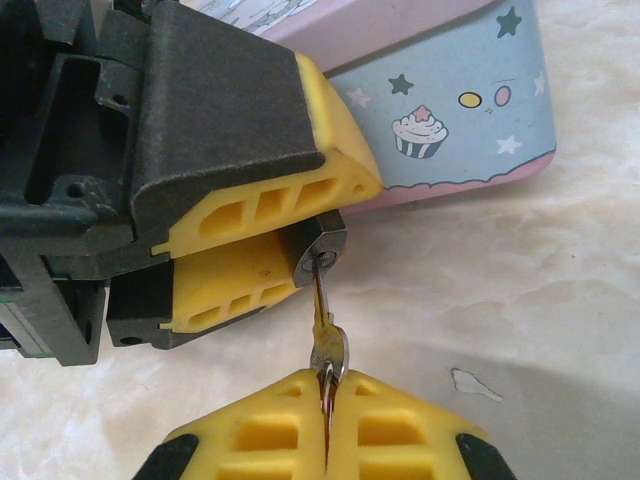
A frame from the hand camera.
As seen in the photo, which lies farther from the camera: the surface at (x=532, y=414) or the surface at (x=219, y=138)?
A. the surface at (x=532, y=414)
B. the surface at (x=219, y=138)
A
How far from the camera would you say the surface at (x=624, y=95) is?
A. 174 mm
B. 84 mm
A
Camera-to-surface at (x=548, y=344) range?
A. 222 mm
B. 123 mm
B
